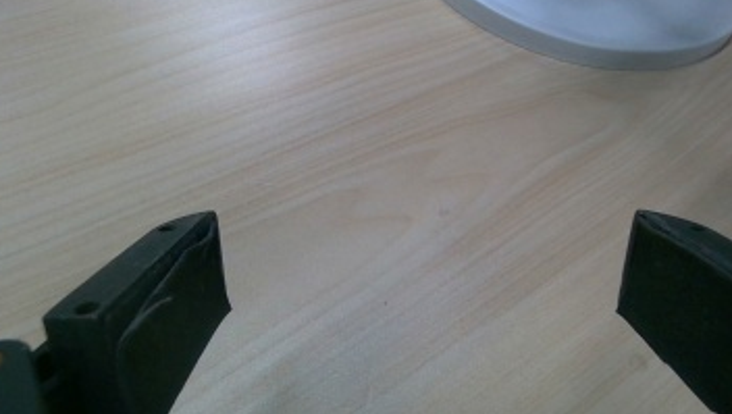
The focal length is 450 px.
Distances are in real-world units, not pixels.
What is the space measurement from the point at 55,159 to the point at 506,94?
0.20 meters

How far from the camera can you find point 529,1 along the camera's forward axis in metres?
0.24

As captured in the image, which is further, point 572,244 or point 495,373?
point 572,244

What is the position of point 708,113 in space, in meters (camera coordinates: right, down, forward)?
(0.172, -0.047, 0.220)

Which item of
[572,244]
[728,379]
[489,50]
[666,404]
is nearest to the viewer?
[728,379]

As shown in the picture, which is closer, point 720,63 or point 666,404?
point 666,404

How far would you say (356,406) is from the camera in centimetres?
14.1

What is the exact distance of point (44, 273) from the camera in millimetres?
158

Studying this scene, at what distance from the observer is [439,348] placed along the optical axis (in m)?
0.15

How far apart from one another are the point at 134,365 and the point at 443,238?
127 mm

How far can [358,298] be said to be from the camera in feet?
0.52

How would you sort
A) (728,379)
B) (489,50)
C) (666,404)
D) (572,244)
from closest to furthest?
(728,379) → (666,404) → (572,244) → (489,50)

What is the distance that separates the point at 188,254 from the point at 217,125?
0.13 m

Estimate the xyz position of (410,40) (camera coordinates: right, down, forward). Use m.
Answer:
(0.024, -0.087, 0.236)

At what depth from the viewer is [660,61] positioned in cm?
23.1

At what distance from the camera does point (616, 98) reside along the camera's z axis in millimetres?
221

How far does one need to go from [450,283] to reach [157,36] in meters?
0.19

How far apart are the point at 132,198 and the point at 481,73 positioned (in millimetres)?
169

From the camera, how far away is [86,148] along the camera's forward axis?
0.19m

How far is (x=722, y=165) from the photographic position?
0.663ft

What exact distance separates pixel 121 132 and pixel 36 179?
0.118 feet

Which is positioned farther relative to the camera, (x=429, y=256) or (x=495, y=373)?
(x=429, y=256)

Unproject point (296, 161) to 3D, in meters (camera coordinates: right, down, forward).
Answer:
(-0.029, -0.019, 0.189)
